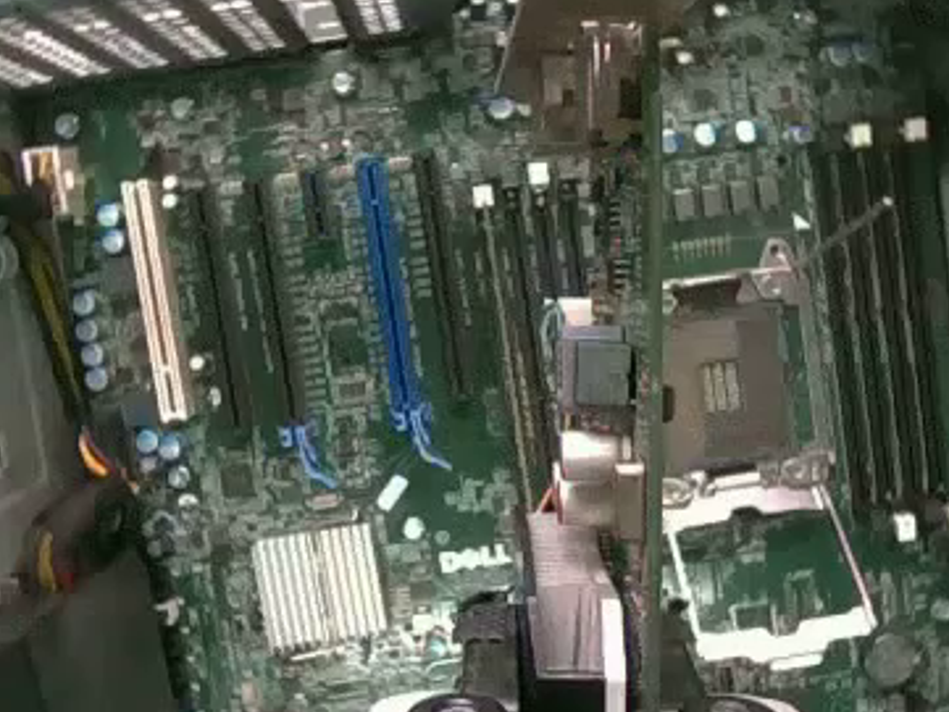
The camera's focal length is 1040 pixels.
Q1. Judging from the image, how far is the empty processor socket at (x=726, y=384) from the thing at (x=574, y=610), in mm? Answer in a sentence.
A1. As the crow flies, the empty processor socket at (x=726, y=384) to the thing at (x=574, y=610) is 269 millimeters.

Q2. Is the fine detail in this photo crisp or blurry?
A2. The fine detail is blurry, and small parts are hard to make out.

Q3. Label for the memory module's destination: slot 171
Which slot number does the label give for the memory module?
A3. The label gives slot 171 for the memory module.

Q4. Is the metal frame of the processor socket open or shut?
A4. Open

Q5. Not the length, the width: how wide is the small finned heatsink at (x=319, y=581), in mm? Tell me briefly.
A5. The small finned heatsink at (x=319, y=581) is roughly 45 millimeters across.

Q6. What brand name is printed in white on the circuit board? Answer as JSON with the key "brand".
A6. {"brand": "DELL"}

